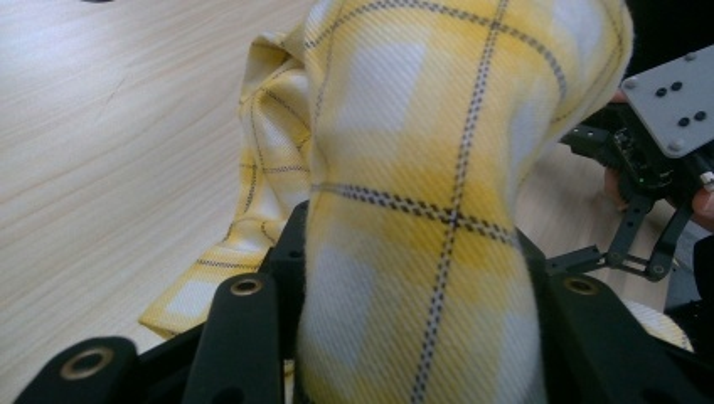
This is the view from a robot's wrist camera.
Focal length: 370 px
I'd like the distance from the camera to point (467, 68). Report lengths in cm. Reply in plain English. 6.2 cm, roughly.
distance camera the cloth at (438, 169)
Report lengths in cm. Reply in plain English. Approximately 5.9 cm.
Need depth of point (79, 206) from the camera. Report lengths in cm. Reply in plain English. It's 20.7 cm away.
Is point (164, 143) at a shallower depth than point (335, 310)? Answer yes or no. no
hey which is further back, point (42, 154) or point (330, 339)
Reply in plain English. Point (42, 154), it's more distant.
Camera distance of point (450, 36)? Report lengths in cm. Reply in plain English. I'd estimate 6.4 cm.
